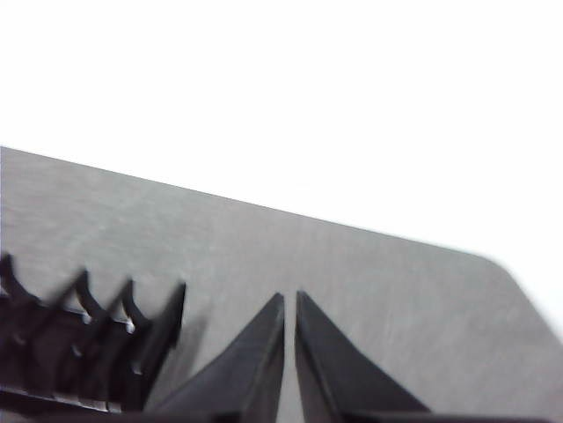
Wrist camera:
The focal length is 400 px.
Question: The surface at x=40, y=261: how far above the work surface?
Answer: 0.0 cm

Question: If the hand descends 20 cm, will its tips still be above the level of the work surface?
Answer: yes

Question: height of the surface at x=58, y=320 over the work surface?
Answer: 2.2 cm

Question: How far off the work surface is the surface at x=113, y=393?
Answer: 2.9 cm

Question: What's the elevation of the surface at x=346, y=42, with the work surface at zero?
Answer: 30.9 cm

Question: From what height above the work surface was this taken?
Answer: 32.3 cm

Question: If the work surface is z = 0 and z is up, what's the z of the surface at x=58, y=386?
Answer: 2.8 cm

